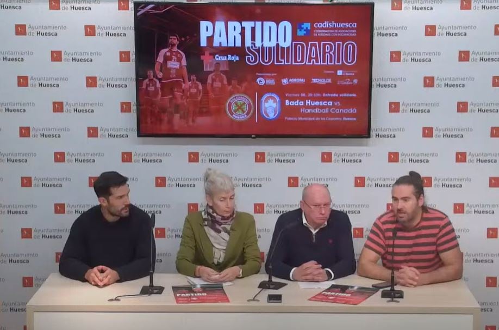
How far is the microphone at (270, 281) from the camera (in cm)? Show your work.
Edges: (292, 222), (271, 289)
Real size parallel to the image plane ≈ 41.0 cm
Size in the image = √((292 − 271)² + (289 − 222)²) = 70 px
Focal length ≈ 580 px
Distance from the camera = focal length × real size / size in the image = 580 × 41.0 / 70 = 339.7 cm
